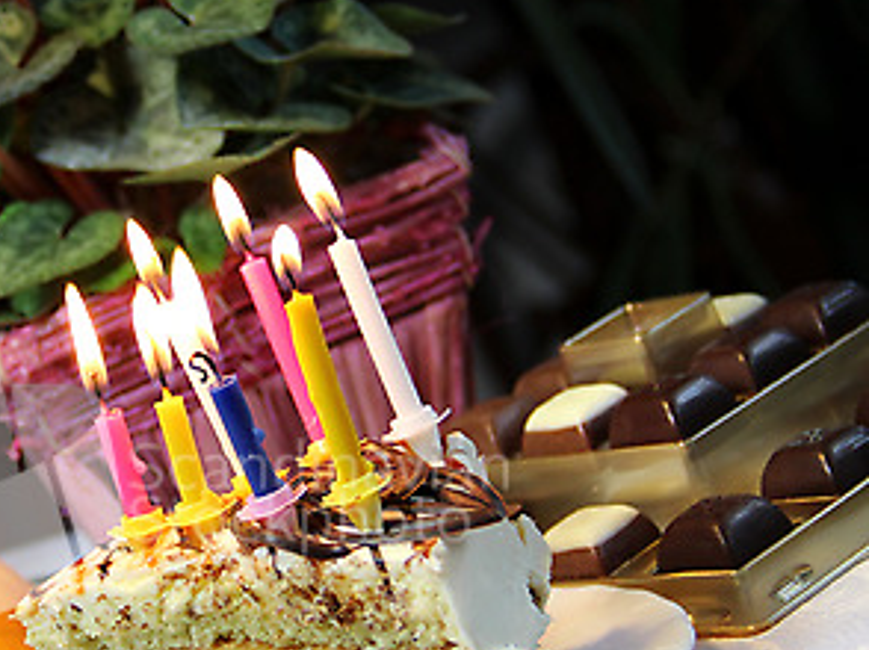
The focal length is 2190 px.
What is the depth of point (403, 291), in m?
0.67
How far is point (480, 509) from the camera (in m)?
0.48
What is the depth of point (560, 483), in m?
0.61
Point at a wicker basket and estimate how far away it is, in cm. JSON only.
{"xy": [406, 291], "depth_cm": 66.7}
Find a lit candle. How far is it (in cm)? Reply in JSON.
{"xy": [370, 314], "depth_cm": 49.2}
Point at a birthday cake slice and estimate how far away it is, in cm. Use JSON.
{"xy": [302, 616], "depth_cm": 50.6}
